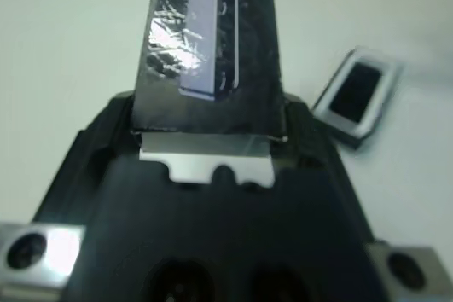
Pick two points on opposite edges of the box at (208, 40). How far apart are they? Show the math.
Physical size ≈ 5.3 cm
Opposite edges: (144, 38), (277, 44)
Apparent size = √((277 - 144)² + (44 - 38)²) = 133 px
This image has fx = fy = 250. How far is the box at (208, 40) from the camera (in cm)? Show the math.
Depth = focal length × physical size / apparent size = 250 × 5.3 / 133 = 10.0 cm
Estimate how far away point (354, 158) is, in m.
0.205
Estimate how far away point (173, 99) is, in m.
0.090
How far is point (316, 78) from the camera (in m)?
0.260
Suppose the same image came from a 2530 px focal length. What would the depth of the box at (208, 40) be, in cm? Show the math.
Depth = focal length × physical size / apparent size = 2530 × 5.3 / 133 = 100.8 cm
